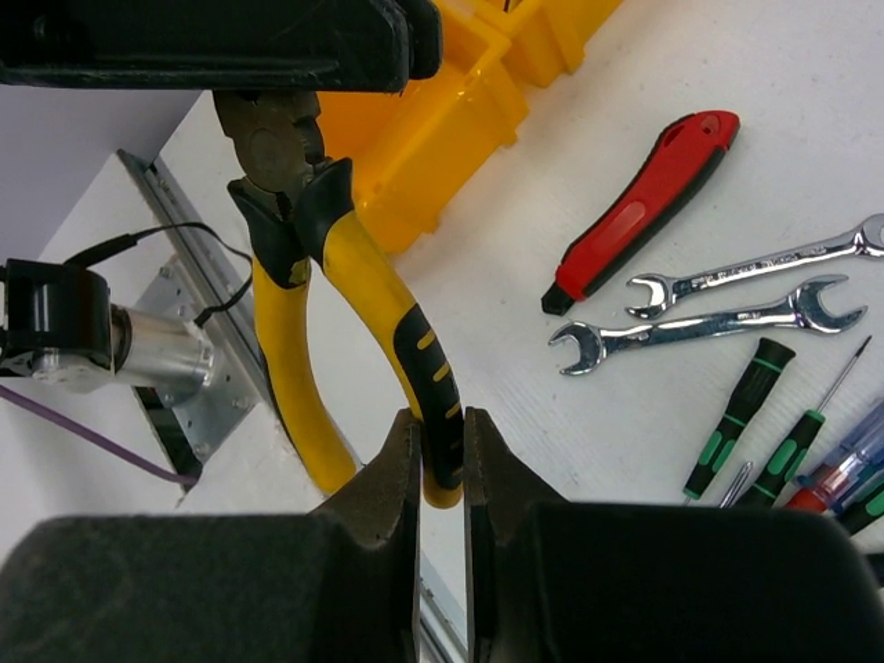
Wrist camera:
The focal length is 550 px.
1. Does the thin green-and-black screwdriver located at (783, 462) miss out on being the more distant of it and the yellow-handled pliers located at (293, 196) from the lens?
no
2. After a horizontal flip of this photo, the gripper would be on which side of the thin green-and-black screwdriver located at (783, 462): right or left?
right
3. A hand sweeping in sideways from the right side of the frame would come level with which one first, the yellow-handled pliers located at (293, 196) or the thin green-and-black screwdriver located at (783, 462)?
the thin green-and-black screwdriver
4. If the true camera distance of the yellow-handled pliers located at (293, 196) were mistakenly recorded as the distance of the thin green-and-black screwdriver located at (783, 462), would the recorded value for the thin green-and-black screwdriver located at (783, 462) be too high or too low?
too low
